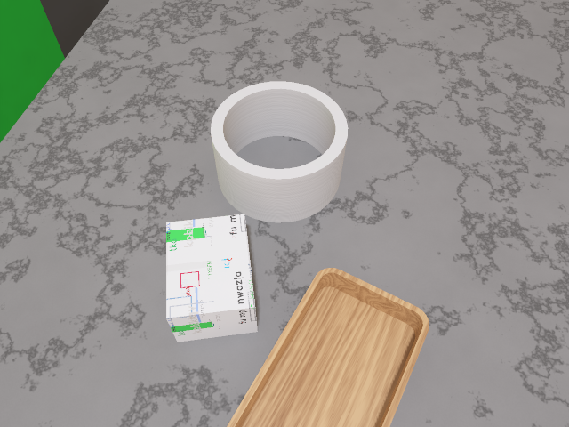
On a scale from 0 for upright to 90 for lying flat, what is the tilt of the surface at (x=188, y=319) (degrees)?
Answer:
1
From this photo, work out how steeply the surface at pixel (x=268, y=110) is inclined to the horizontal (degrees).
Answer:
90
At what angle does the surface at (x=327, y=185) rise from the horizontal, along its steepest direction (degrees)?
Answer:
90
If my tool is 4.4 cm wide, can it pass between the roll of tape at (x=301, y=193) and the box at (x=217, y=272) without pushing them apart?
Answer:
No
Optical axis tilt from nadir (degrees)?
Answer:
35
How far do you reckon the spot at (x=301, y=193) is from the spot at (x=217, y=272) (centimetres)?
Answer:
8.0
